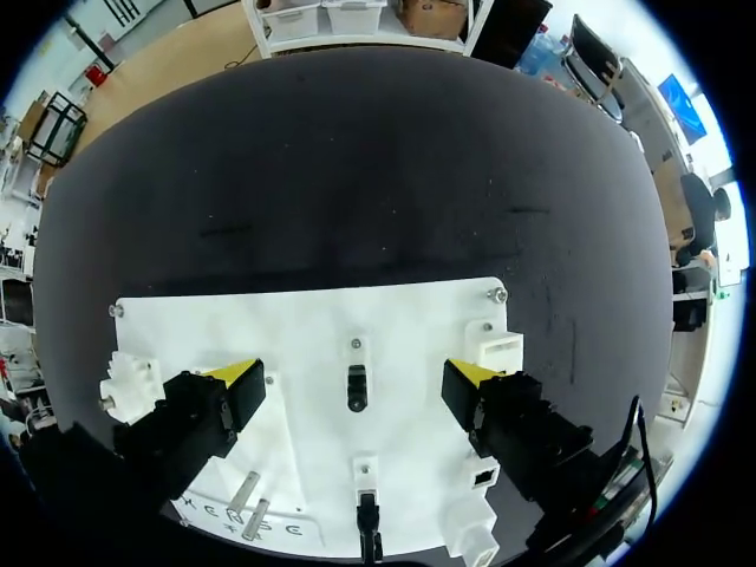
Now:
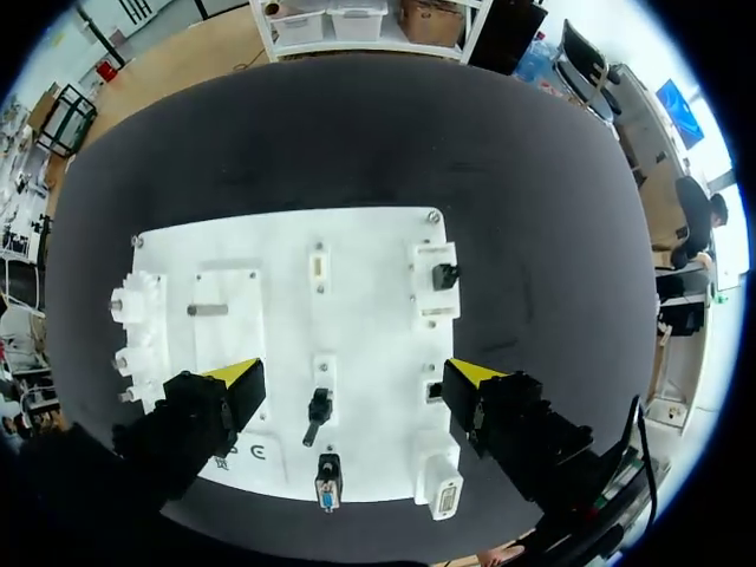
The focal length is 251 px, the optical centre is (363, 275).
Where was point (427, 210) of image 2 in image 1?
[485, 284]
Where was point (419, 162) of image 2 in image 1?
[472, 210]
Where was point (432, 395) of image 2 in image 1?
[478, 481]
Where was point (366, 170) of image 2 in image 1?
[407, 224]
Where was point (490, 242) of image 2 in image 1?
[545, 310]
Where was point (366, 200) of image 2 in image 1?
[410, 268]
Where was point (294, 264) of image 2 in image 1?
[321, 361]
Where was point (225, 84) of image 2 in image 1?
[209, 93]
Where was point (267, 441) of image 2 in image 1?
[303, 522]
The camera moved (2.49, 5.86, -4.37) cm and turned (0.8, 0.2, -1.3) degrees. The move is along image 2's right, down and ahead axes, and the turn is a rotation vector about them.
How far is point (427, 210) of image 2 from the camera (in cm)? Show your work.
Match in image 1: (485, 284)
Lens distortion: too large to triangulate
Depth by eye ≈ 18.4 cm
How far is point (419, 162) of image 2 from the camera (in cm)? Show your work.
Match in image 1: (472, 210)
Lens distortion: too large to triangulate
Depth by eye ≈ 19.8 cm
